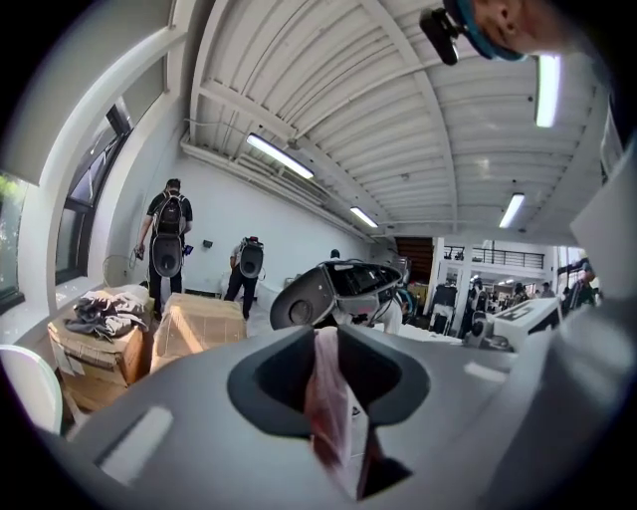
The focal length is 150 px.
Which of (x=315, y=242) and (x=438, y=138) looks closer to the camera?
(x=438, y=138)

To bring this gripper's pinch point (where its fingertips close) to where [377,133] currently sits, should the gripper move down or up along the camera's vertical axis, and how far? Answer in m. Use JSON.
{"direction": "up", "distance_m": 1.590}

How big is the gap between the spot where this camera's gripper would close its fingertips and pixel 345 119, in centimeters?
218.0

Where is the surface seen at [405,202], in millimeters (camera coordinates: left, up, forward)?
(-1837, 1136, 2925)

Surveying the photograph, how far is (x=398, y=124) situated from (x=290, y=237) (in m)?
3.081

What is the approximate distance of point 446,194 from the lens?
217.5 cm

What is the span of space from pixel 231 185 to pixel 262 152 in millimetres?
928

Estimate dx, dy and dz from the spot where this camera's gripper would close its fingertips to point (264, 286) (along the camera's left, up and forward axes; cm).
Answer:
(117.0, -59.4, 278.3)

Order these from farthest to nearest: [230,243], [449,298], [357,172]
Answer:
[449,298], [230,243], [357,172]

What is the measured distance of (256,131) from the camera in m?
1.815

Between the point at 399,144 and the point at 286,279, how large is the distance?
3485 millimetres

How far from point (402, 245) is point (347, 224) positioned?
7.157 feet

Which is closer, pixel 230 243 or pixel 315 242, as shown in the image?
pixel 230 243

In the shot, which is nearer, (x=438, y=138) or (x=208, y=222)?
(x=438, y=138)

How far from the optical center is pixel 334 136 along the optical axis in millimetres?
1765

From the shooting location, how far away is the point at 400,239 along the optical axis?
4915 mm

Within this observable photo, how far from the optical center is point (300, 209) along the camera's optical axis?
3.764 meters

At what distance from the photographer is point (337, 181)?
284.8 centimetres

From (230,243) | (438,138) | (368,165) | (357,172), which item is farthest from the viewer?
(230,243)

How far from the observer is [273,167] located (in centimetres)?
273.0

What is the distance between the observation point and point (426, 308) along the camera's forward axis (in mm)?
3567

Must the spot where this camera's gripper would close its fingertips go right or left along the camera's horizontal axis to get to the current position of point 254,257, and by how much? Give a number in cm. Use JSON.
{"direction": "left", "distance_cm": 92.4}

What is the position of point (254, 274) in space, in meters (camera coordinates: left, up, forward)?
(0.895, -0.265, 1.885)

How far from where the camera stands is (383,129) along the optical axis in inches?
56.81

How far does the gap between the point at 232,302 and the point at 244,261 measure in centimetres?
84.0

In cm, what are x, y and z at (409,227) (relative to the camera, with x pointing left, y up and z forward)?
(-257.7, 79.1, 397.8)

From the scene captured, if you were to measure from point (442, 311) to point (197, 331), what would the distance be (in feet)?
13.809
